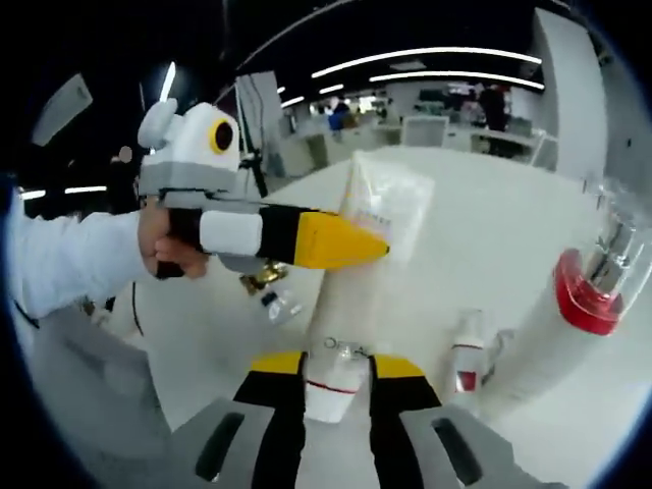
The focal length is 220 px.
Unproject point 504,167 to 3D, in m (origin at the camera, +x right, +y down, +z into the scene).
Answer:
(0.578, -0.302, 0.540)

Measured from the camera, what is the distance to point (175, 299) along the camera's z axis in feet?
0.95

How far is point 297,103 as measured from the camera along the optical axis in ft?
13.19

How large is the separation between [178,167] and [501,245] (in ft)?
1.23

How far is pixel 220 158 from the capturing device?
13.3 cm

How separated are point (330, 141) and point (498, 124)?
8.922 feet

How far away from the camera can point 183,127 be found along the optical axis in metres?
0.09

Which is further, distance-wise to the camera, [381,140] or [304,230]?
[381,140]

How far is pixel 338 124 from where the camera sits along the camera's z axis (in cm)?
262.8

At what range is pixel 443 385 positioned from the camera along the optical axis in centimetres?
11.8

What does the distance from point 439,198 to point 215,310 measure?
44.9cm

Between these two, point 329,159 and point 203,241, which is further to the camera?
point 329,159

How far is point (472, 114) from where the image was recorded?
274.8 cm

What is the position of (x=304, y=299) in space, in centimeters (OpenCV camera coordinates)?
(-4.1, 5.3, 24.9)

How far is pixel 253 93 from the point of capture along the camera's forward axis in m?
3.00

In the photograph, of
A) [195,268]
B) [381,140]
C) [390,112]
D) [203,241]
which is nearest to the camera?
[203,241]

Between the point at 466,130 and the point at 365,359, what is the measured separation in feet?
7.84

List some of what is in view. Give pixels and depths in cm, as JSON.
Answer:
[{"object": "red label", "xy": [466, 381], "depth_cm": 11.1}, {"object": "white table", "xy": [479, 213], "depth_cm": 33.1}]
